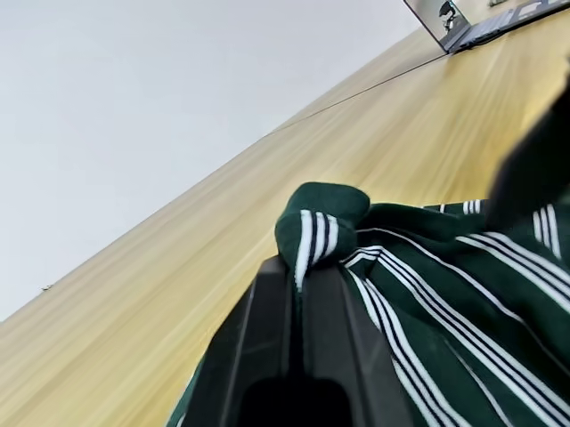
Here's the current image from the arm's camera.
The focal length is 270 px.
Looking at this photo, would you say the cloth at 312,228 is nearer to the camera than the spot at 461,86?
yep
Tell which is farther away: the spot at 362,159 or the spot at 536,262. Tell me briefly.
The spot at 362,159, I'd say.
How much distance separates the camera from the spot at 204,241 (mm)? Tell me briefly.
Estimated at 386 mm.
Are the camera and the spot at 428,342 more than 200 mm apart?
nope
